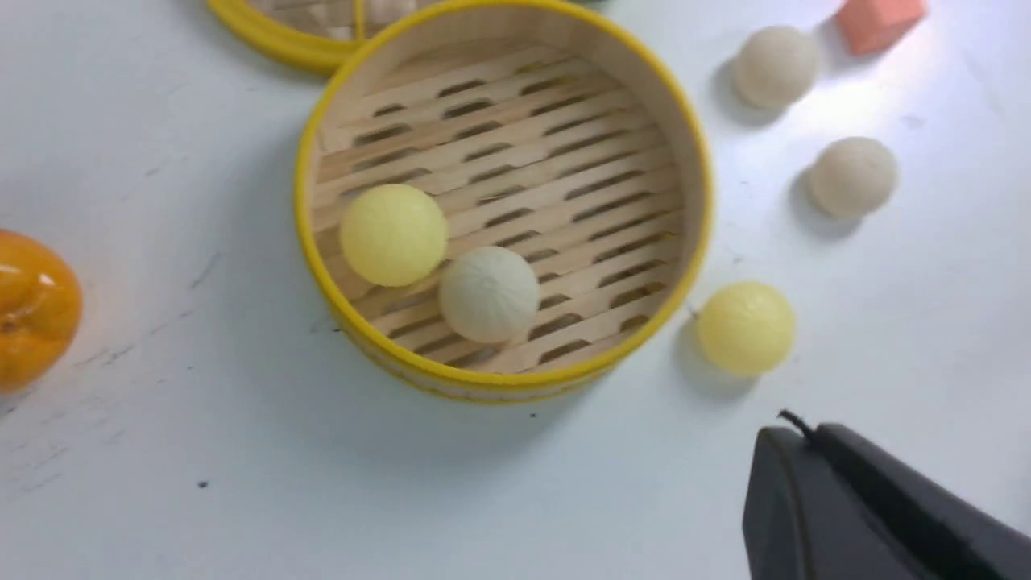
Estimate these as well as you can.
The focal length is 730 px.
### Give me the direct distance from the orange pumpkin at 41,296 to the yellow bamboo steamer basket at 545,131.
27.7 cm

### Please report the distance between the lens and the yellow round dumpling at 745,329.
40.1 cm

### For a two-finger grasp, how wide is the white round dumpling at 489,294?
5.2 cm

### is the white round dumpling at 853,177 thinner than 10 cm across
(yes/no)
Yes

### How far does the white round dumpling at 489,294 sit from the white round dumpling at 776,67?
23.9 cm

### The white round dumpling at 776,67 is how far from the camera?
45.0 cm

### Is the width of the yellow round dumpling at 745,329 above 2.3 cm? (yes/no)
Yes

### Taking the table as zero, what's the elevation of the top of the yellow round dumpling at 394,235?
6.2 cm

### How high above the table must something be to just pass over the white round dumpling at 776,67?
4.0 cm

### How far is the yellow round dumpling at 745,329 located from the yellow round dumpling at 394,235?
19.7 cm

